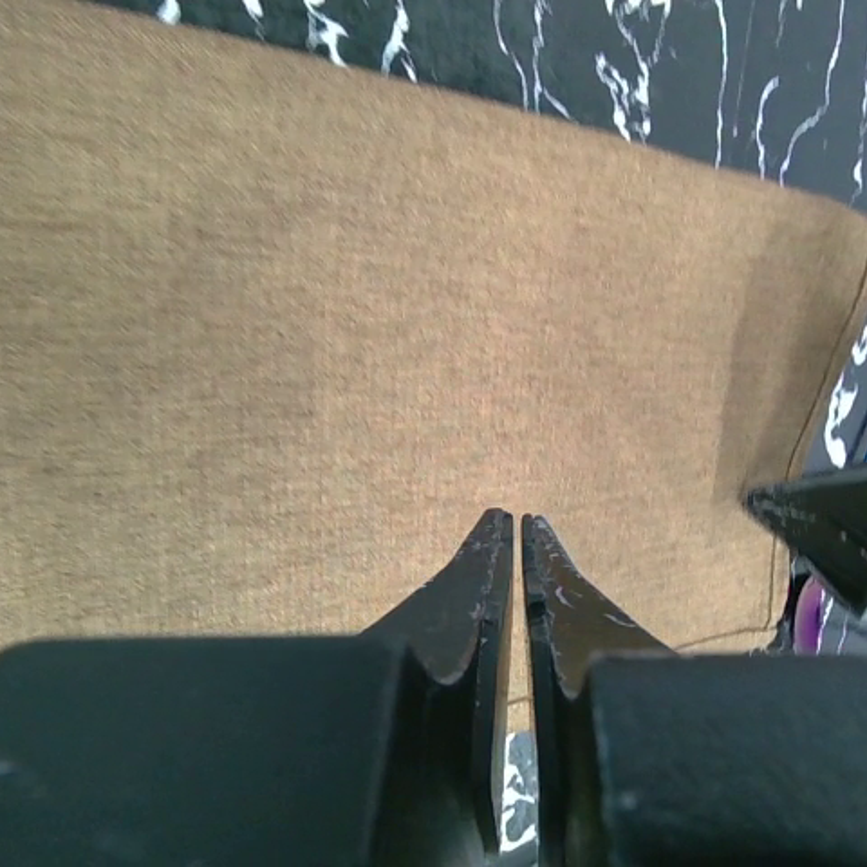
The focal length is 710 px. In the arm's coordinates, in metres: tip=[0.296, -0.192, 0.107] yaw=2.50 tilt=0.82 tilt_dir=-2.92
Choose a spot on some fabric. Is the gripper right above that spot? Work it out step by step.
Fabric: pixel (293, 315)
Spot straight below the gripper: (352, 431)
Error right in the picture ≈ -0.015 m
Error up in the picture ≈ 0.037 m
Picture right, in the arm's axes = (cos(yaw), sin(yaw)) = (cos(2.50), sin(2.50)) = (-0.801, 0.598)
Picture up, in the arm's axes = (-sin(yaw), cos(yaw)) = (-0.598, -0.801)
Move = error right * picture right + error up * picture up = -0.015 * (-0.801, 0.598) + 0.037 * (-0.598, -0.801) = (-0.010, -0.039) m
Goal = tip + move = (0.296, -0.192) + (-0.010, -0.039) = (0.286, -0.231) m
Length of the move = sqrt((-0.010)^2 + (-0.039)^2) = 0.040 m
Lined up (within 0.02 m)? 0.040 >= 0.02, so no
